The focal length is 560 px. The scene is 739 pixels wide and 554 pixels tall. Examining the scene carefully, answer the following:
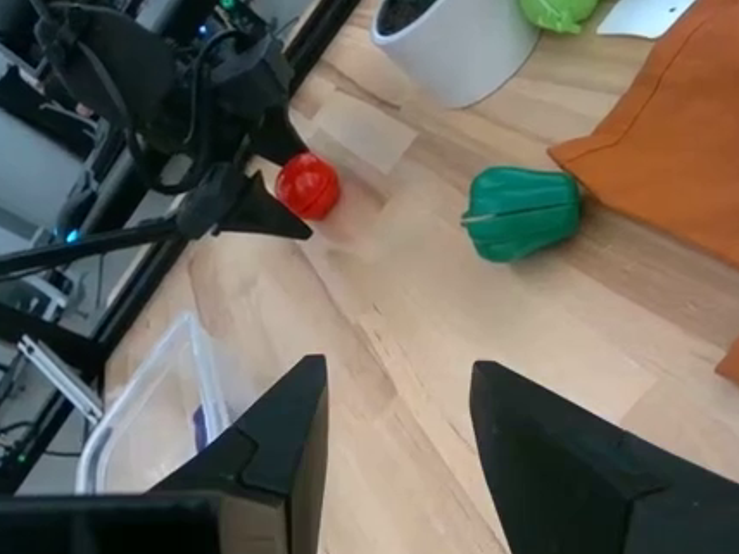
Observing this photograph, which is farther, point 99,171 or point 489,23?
point 99,171

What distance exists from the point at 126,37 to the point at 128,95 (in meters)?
0.03

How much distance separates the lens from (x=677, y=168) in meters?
0.26

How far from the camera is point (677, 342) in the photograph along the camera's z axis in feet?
0.75

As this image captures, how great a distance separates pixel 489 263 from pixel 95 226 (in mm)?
905

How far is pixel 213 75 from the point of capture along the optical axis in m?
0.39

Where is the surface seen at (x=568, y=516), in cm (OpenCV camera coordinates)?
(2.6, 3.1, 7.3)

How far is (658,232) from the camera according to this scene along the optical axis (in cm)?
25.6

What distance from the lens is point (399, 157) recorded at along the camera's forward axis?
443mm

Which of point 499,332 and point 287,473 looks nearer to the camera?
point 287,473

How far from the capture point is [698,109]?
0.26m

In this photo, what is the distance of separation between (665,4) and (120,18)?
30.5 cm

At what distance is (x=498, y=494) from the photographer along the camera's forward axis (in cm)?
9.4

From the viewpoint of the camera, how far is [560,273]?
0.28 meters

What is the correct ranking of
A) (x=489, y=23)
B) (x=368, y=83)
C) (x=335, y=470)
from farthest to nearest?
(x=368, y=83) → (x=489, y=23) → (x=335, y=470)

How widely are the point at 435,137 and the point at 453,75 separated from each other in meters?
0.05

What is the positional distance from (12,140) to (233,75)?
5.23 m

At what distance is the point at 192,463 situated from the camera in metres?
0.06

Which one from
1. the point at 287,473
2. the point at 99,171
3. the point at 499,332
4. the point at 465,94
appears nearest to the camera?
the point at 287,473

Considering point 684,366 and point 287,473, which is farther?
point 684,366

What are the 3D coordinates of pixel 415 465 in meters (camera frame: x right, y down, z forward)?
(0.023, 0.098, 0.291)

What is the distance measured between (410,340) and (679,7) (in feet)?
0.76

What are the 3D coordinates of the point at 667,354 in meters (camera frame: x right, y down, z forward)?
(0.119, 0.031, 0.229)
